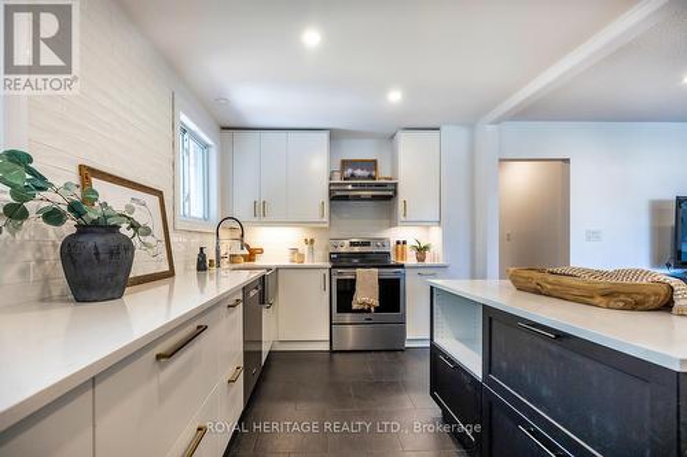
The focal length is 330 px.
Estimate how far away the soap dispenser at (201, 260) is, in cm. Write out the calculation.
Endpoints: (202, 246), (202, 271)
Physical span ≈ 20.7 cm
Span in the image = 271 − 246 = 25 px
Distance = focal length × physical span / span in the image = 330 × 20.7 / 25 = 273.2 cm
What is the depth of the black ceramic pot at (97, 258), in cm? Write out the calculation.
Endpoints: (97, 224), (97, 301)
Physical span ≈ 28.4 cm
Span in the image = 301 − 224 = 77 px
Distance = focal length × physical span / span in the image = 330 × 28.4 / 77 = 121.7 cm
